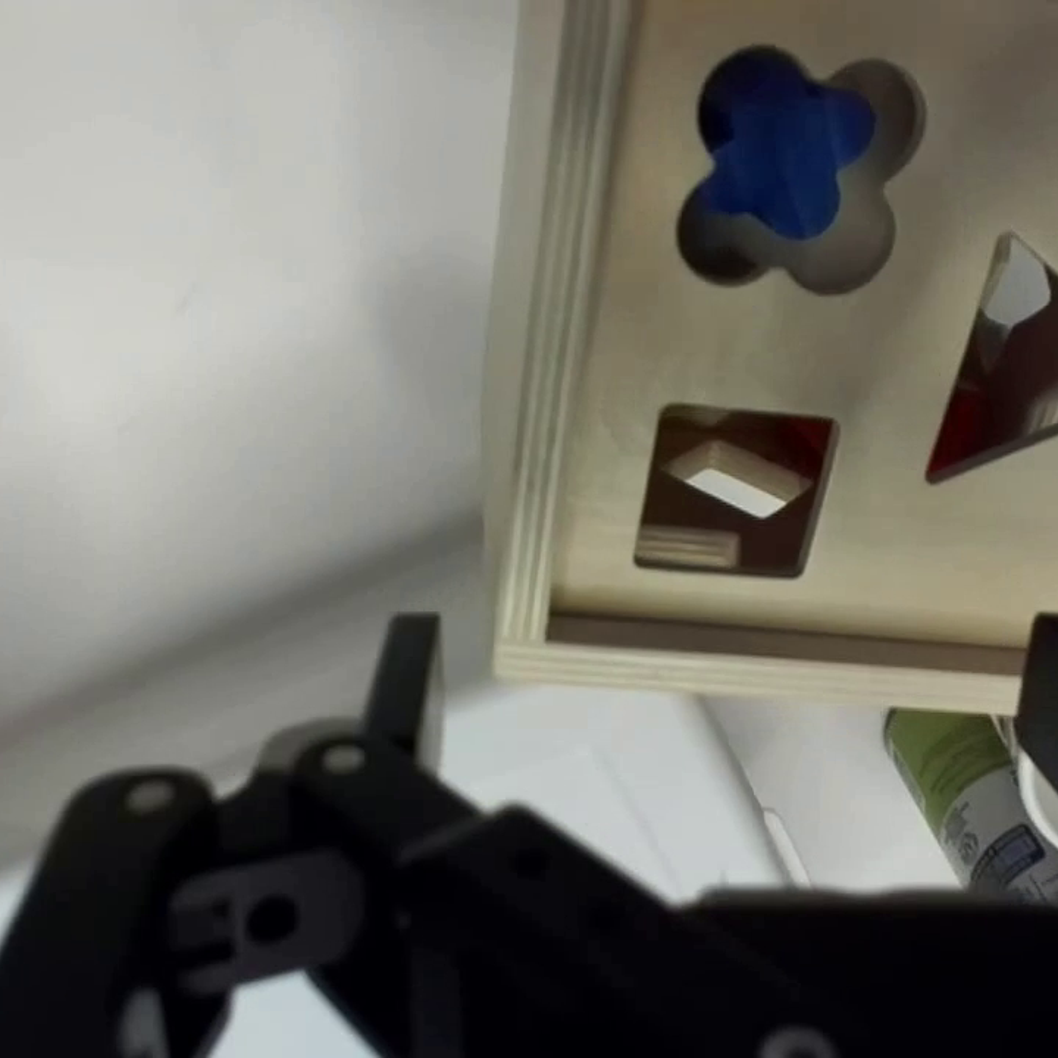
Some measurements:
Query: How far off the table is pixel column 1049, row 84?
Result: It's 13.3 cm up.
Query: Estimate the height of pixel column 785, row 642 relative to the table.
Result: It's 13.6 cm up.
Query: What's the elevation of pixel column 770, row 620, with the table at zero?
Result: It's 13.3 cm up.
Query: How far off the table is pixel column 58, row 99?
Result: It's 0.0 cm up.
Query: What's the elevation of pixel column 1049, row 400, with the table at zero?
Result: It's 9.1 cm up.
